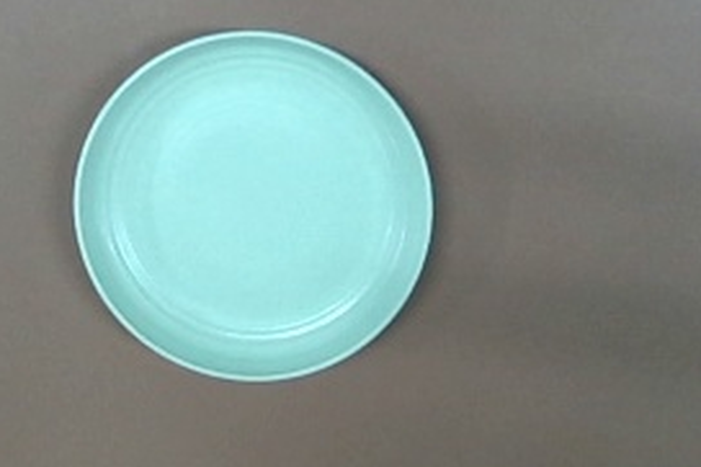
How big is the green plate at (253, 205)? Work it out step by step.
True size ≈ 19.9 cm
Edges: (128, 80), (379, 332)
Size in pixels = √((379 − 128)² + (332 − 80)²) = 356 px
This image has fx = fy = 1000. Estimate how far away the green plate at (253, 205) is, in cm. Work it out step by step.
Depth = focal length × true size / size in pixels = 1000 × 19.9 / 356 = 55.9 cm
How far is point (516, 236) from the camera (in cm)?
57.9
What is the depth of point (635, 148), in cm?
56.7
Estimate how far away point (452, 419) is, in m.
0.603
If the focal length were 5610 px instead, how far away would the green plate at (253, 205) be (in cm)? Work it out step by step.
Depth = focal length × true size / size in pixels = 5610 × 19.9 / 356 = 313.6 cm
